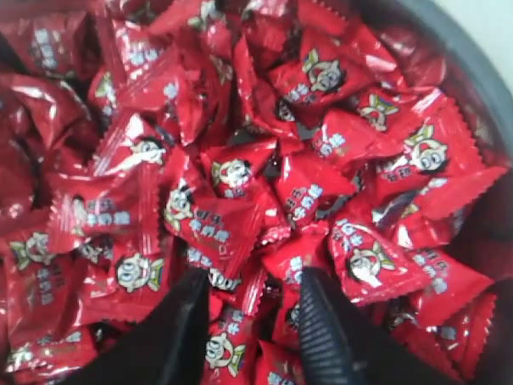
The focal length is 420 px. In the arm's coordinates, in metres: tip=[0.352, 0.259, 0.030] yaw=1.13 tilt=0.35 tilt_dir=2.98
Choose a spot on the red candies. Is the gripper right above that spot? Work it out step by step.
Red candies: pixel (233, 182)
Going straight down, the gripper lands at: (262, 272)
Error right in the image ≈ -0.011 m
Error up in the image ≈ 0.032 m
Image right, in the arm's axes = (cos(yaw), sin(yaw)) = (cos(1.13), sin(1.13)) = (0.427, 0.904)
Image up, in the arm's axes = (-sin(yaw), cos(yaw)) = (-0.904, 0.427)
Move = error right × image right + error up × image up = -0.011 × (0.427, 0.904) + 0.032 × (-0.904, 0.427) = (-0.034, 0.004) m
New position = tip + move = (0.352, 0.259) + (-0.034, 0.004) = (0.318, 0.263) m
Length of the move = √((-0.034)² + 0.004²) = 0.034 m
Lined up (within 0.02 m)? 0.034 ≥ 0.02, so no
